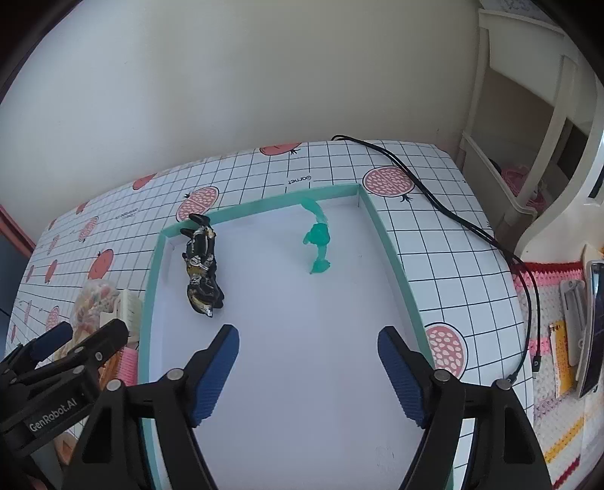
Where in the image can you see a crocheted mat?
[546,322]

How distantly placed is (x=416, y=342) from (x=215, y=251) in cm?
21.2

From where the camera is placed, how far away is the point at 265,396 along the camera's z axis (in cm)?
15.9

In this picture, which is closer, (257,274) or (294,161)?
(257,274)

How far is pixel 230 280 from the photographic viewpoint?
0.216m

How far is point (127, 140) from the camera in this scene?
36.3 cm

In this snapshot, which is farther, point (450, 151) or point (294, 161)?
point (450, 151)

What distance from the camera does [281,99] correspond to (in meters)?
0.336

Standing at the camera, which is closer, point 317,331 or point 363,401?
point 363,401

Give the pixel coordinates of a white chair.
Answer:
[528,131]

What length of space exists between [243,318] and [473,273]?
228 mm

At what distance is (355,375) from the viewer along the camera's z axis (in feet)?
0.525

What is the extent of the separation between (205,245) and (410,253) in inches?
7.75

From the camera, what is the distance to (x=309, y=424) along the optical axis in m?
0.144

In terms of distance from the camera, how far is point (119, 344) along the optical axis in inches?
4.38

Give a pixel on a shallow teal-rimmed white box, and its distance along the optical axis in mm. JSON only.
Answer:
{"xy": [392, 264], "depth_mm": 184}

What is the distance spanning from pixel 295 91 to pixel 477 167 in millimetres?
352

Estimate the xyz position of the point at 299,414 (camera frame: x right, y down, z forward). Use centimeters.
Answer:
(-0.5, 11.2, 14.9)

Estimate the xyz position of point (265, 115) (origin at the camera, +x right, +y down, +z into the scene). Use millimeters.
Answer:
(-77, -281, 363)

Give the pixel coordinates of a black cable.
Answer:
(432, 198)

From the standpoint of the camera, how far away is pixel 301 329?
0.185 m
